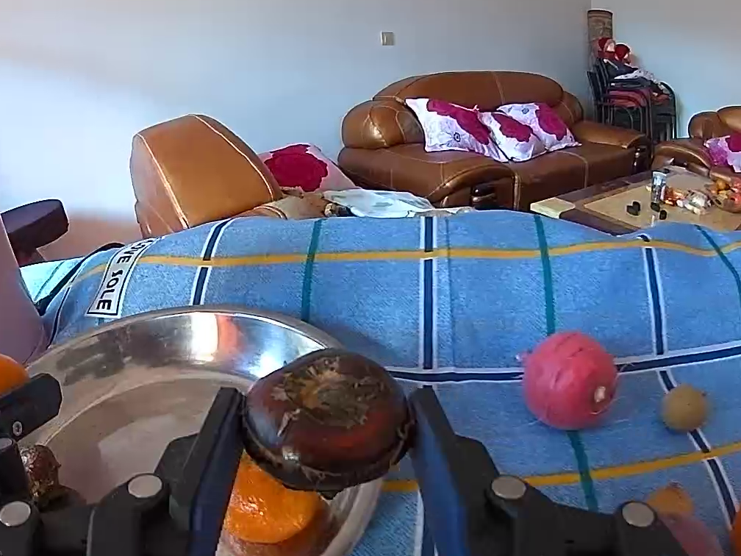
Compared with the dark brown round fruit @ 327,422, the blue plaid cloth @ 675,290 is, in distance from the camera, farther.
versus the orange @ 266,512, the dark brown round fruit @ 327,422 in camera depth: closer
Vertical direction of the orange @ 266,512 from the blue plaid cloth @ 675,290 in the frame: down
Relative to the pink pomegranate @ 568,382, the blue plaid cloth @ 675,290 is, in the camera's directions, 11 centimeters right, 4 centimeters up and 4 centimeters forward.
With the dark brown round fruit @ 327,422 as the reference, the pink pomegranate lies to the right in the picture.
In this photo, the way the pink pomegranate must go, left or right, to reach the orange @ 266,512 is left.
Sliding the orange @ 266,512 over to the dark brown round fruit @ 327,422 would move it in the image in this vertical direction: up.
